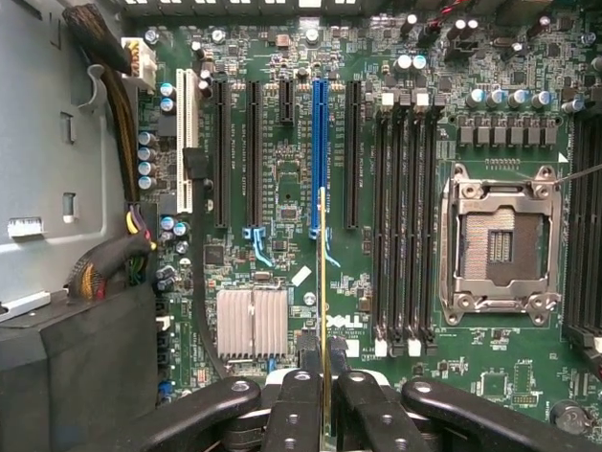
How far apart, point to point, are the motherboard located at [281, 121] and the processor socket located at [499, 242] (centimetres)?
15.7cm.

Can you tell how far the processor socket located at [499, 242] is from the camera (centimetres)?
24.0cm.

camera to the spot at pixel [181, 168] distance pls
(Unit: centimetres)
22.6cm.

